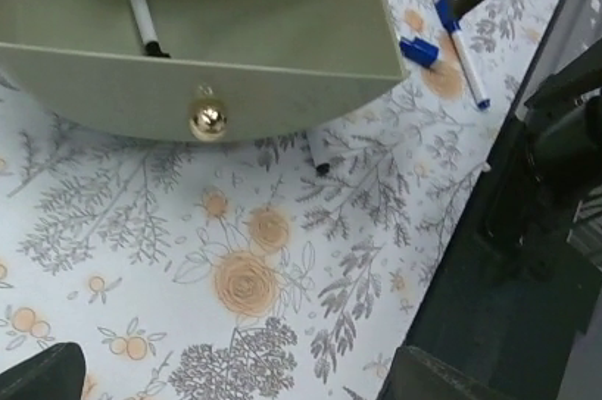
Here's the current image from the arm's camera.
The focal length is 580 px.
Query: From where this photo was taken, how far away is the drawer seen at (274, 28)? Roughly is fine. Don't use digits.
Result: thirty-seven centimetres
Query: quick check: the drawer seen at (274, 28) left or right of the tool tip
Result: right
